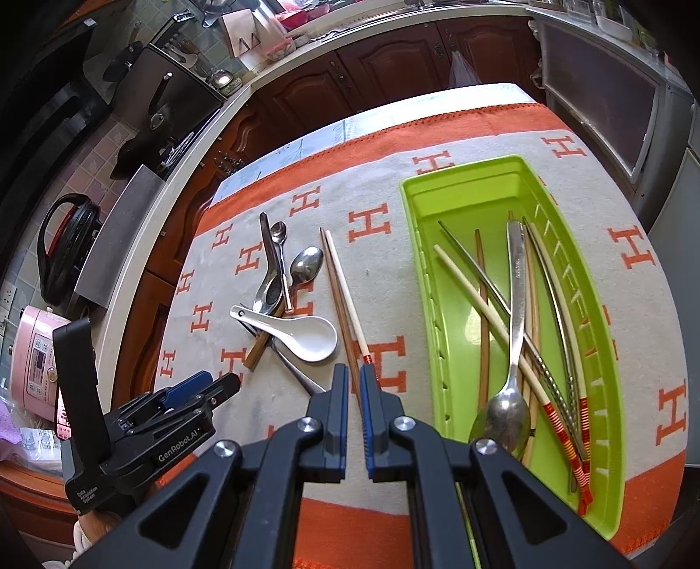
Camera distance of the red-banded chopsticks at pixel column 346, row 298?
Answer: The depth at the red-banded chopsticks at pixel column 346, row 298 is 240 mm.
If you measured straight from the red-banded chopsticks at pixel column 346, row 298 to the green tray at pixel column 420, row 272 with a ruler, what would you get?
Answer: The distance from the red-banded chopsticks at pixel column 346, row 298 to the green tray at pixel column 420, row 272 is 86 mm.
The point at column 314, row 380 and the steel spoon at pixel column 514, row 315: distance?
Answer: The estimated distance from the steel spoon at pixel column 514, row 315 to the point at column 314, row 380 is 169 mm.
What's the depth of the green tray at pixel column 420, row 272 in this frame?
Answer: By my estimate, the green tray at pixel column 420, row 272 is 172 mm from the camera.
